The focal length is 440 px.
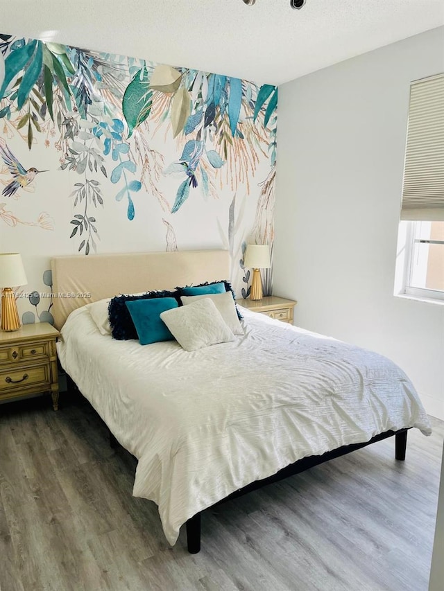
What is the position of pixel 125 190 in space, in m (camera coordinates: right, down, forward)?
(-0.84, -0.91, 3.82)

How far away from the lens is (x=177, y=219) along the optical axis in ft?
13.6

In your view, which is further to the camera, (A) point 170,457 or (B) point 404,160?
(B) point 404,160

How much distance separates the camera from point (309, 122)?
4.18 meters

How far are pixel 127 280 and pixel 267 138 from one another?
211 centimetres

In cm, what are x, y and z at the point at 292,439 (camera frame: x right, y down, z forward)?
(35, 71, 217)

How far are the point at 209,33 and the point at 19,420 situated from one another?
316 cm

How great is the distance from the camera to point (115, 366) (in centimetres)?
263

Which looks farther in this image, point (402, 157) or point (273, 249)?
point (273, 249)

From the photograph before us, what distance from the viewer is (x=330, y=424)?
7.57 ft

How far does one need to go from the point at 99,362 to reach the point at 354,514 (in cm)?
171

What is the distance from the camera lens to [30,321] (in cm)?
358

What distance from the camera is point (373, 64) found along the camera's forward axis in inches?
138

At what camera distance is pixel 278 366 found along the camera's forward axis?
252 cm

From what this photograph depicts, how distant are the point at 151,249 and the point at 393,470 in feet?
8.69

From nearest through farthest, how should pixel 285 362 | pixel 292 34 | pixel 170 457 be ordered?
pixel 170 457 → pixel 285 362 → pixel 292 34

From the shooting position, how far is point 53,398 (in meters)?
3.41

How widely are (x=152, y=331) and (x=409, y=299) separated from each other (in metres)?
2.00

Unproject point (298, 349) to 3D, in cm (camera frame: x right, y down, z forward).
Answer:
(50, 35, 286)

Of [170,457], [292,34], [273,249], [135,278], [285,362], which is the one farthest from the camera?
[273,249]

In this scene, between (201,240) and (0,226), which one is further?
(201,240)

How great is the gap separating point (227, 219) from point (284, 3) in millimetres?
2045

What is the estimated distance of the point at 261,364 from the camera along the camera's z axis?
2.58 metres
